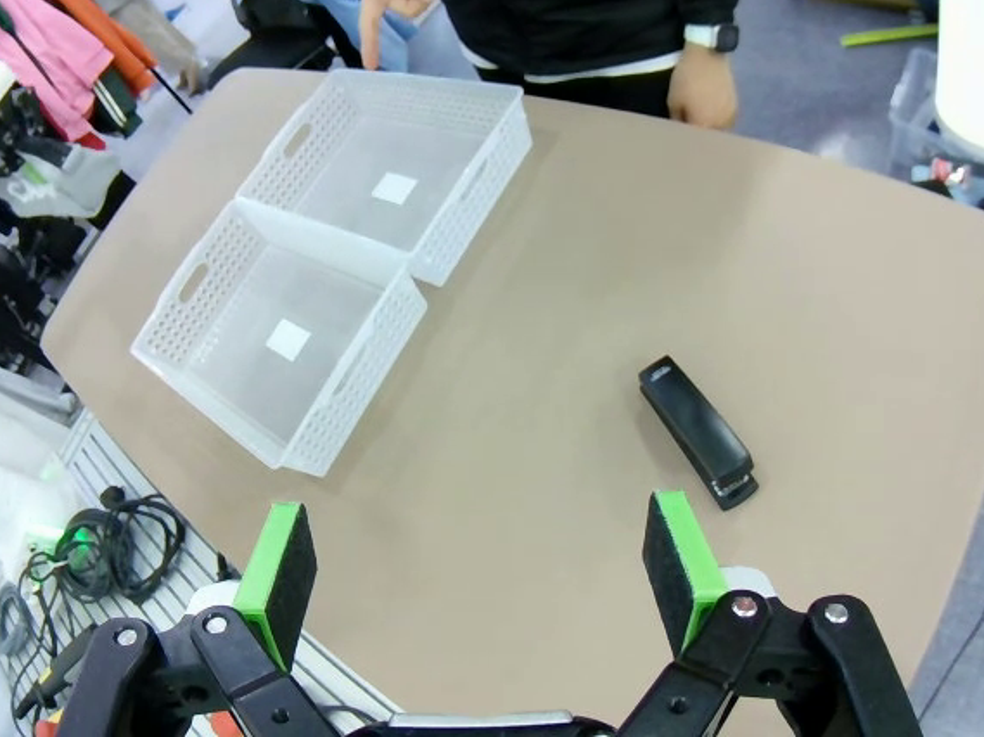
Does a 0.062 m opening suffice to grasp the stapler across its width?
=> yes
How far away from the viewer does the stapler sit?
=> The z-distance from the camera to the stapler is 0.403 m.
